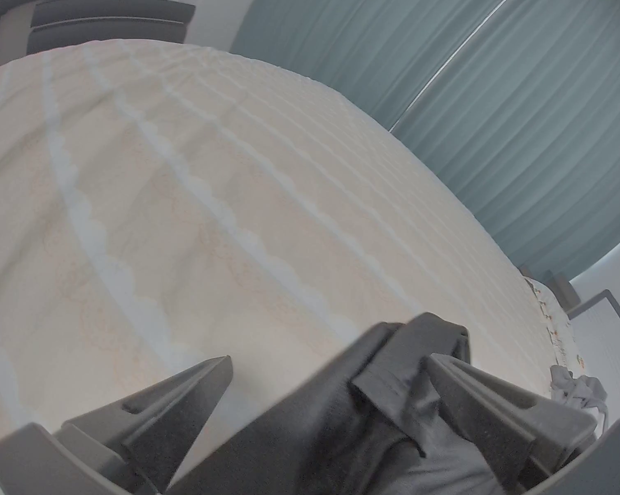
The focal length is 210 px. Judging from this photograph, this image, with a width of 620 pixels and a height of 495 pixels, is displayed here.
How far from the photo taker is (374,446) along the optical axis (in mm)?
68

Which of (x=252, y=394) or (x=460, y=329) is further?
(x=460, y=329)

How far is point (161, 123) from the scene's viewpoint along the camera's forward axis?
0.533 feet

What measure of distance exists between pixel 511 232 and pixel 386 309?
1.56 meters

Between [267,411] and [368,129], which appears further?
[368,129]

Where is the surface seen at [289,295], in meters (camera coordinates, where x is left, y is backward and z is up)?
(0.013, -0.129, -0.029)

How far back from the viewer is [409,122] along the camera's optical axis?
1.16 meters

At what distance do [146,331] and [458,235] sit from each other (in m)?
0.57

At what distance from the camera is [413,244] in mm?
265

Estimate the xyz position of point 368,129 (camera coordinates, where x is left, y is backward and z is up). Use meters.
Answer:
(-0.189, -0.649, 0.398)

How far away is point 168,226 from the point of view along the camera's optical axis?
4.54 inches

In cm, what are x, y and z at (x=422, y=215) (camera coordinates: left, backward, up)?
(-20.8, -36.5, 6.2)

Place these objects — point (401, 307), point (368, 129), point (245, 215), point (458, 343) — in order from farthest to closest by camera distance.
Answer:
point (368, 129) → point (401, 307) → point (245, 215) → point (458, 343)

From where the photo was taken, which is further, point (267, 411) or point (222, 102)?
point (222, 102)

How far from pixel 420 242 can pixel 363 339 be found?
0.679 feet

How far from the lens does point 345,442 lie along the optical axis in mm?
74

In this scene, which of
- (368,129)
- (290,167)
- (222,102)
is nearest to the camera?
(290,167)

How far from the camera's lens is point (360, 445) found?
7.0 centimetres

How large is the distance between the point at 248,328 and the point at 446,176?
4.883ft

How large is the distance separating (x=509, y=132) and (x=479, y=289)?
1.26 meters

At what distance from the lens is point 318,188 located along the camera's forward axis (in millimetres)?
224

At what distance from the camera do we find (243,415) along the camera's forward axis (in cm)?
7.7

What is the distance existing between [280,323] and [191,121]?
215 millimetres
